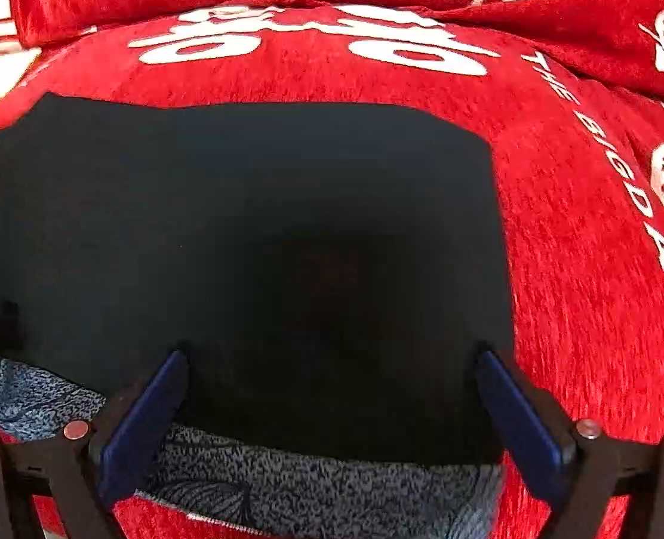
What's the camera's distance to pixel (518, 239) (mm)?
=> around 178 mm
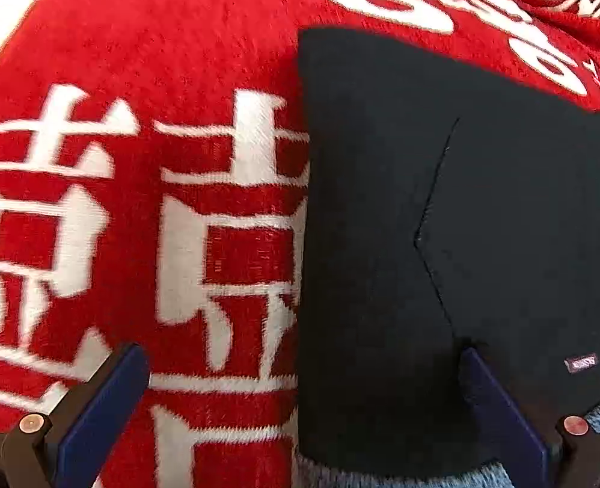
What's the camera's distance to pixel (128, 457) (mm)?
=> around 126 mm
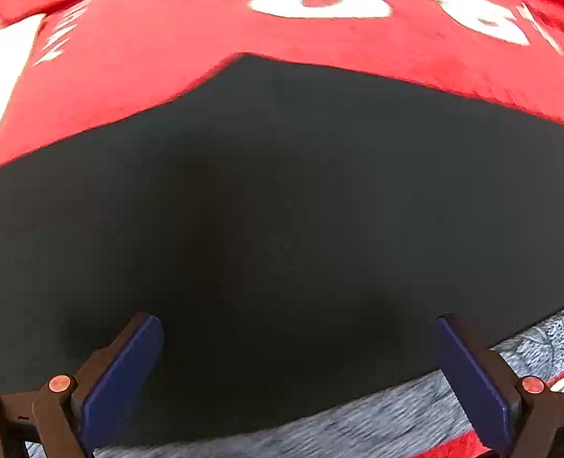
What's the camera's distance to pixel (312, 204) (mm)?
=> around 155 mm
